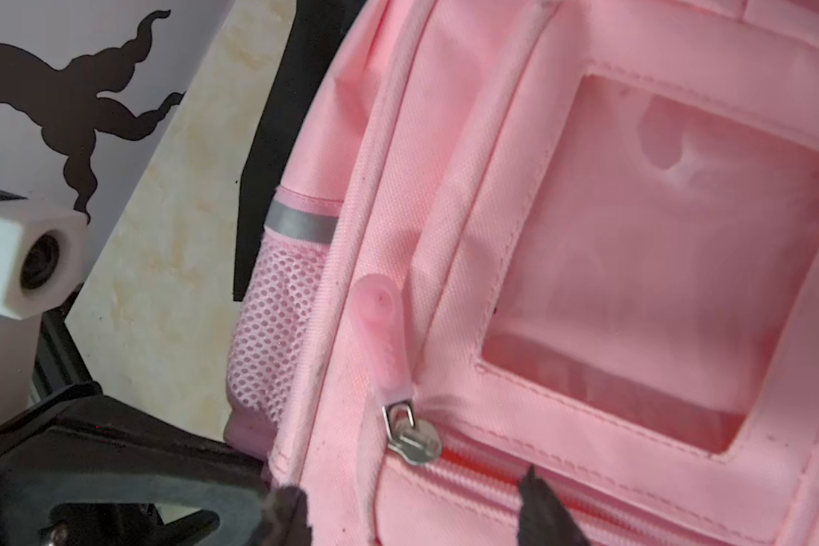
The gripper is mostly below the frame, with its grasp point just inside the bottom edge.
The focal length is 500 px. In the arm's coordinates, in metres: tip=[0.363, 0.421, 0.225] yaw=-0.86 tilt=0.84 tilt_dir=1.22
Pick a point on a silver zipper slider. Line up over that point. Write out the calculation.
Silver zipper slider: pixel (415, 441)
Where the gripper would land: (528, 465)
Offset right in the picture ≈ -0.027 m
Offset up in the picture ≈ 0.006 m
Picture right, in the arm's axes = (cos(yaw), sin(yaw)) = (cos(-0.86), sin(-0.86)) = (0.652, -0.758)
Picture up, in the arm's axes = (-sin(yaw), cos(yaw)) = (0.758, 0.652)
Move = offset right × picture right + offset up × picture up = -0.027 × (0.652, -0.758) + 0.006 × (0.758, 0.652) = (-0.013, 0.024) m
Target = tip + move = (0.363, 0.421) + (-0.013, 0.024) = (0.350, 0.445) m
Length of the move = √((-0.013)² + 0.024²) = 0.027 m
Lined up to begin with (within 0.02 m)? 0.027 ≥ 0.02, so no
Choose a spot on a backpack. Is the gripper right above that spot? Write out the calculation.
Backpack: pixel (703, 233)
Where the gripper would land: (528, 465)
Offset right in the picture ≈ 0.052 m
Offset up in the picture ≈ 0.060 m
Picture right, in the arm's axes = (cos(yaw), sin(yaw)) = (cos(-0.86), sin(-0.86)) = (0.652, -0.758)
Picture up, in the arm's axes = (-sin(yaw), cos(yaw)) = (0.758, 0.652)
Move = offset right × picture right + offset up × picture up = 0.052 × (0.652, -0.758) + 0.060 × (0.758, 0.652) = (0.079, 0.000) m
Target = tip + move = (0.363, 0.421) + (0.079, 0.000) = (0.442, 0.421) m
Length of the move = √(0.079² + 0.000²) = 0.079 m
Lined up (within 0.02 m)? 0.079 ≥ 0.02, so no
